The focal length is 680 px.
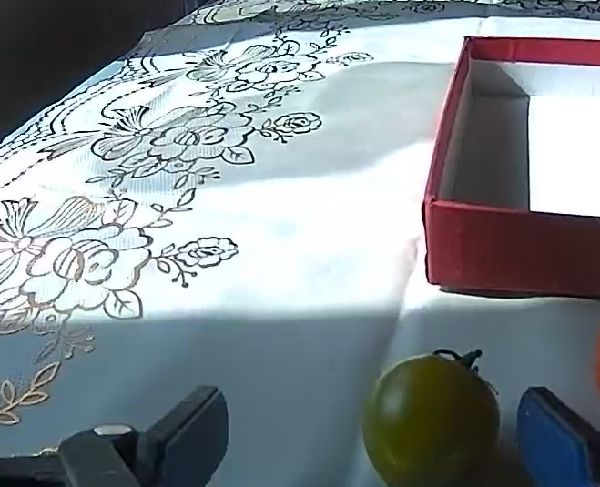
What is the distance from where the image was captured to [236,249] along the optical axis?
0.266 meters

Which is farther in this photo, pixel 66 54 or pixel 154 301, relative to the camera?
pixel 66 54

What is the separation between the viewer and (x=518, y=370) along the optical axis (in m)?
0.193

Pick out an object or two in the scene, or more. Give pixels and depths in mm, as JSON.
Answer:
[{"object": "white floral tablecloth", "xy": [139, 166], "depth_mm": 341}, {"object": "green tomato", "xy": [430, 434], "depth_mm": 150}]

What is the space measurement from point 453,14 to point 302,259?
0.329 m

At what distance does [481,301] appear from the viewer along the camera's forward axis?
22.2cm

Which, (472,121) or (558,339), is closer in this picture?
(558,339)

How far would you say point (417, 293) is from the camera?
230 mm

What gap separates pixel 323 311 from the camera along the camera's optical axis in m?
0.229

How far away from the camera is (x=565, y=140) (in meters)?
0.305

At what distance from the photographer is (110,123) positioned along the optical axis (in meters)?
0.404

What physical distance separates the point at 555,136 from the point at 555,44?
0.220ft

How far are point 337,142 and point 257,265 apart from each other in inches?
4.13

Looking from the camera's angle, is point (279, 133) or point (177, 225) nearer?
point (177, 225)

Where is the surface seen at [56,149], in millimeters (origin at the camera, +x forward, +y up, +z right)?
(378, 54, -143)

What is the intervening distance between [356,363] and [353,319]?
0.070 ft

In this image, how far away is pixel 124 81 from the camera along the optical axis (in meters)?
0.478

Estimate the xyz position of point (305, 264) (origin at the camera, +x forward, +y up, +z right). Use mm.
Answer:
(252, -8, 2)
